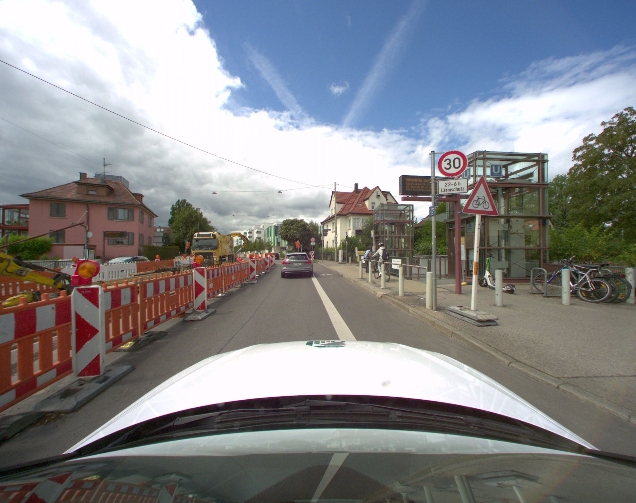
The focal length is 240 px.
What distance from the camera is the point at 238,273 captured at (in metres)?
10.4

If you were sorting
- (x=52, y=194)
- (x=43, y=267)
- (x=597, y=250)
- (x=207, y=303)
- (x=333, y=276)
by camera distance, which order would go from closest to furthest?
(x=207, y=303)
(x=43, y=267)
(x=597, y=250)
(x=333, y=276)
(x=52, y=194)

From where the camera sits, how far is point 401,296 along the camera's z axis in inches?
265

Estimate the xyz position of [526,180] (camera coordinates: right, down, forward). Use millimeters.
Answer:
(7866, -2662, 9186)

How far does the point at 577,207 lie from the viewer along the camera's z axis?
29589mm

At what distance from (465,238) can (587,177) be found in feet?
101

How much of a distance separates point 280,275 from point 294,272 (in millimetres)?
2439

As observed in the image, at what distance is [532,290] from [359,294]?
209 inches

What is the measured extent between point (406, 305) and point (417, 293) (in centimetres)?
175

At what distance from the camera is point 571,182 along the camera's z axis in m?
29.0

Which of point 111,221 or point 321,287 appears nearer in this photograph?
point 321,287

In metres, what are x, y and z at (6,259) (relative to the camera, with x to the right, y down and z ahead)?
(-7.42, 0.23, 5.59)

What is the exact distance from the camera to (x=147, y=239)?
33.5 m

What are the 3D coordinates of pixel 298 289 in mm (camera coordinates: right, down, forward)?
(-906, 1526, 9221)

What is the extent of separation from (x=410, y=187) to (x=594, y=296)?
5.43 m

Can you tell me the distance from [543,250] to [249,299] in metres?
11.1

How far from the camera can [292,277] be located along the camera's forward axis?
44.6 ft

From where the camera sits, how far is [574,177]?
92.9ft

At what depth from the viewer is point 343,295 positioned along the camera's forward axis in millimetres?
7779

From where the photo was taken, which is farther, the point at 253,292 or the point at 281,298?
the point at 253,292

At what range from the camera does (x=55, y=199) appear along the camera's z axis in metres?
25.4

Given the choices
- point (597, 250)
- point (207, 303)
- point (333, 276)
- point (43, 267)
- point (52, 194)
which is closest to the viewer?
point (207, 303)

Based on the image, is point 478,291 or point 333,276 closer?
point 478,291
